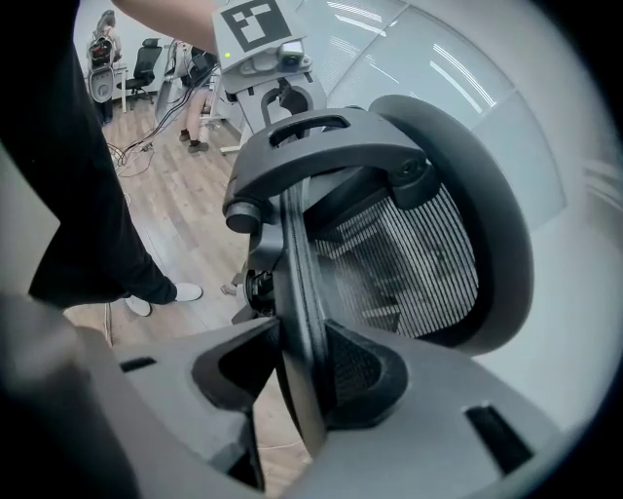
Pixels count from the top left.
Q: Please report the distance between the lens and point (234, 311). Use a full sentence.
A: The range from the camera to point (234, 311) is 0.928 m.
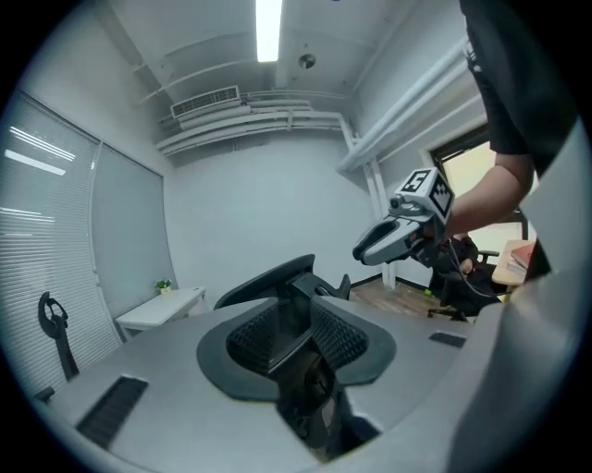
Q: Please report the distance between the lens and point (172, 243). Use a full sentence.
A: The range from the camera to point (172, 243) is 1.711 m.
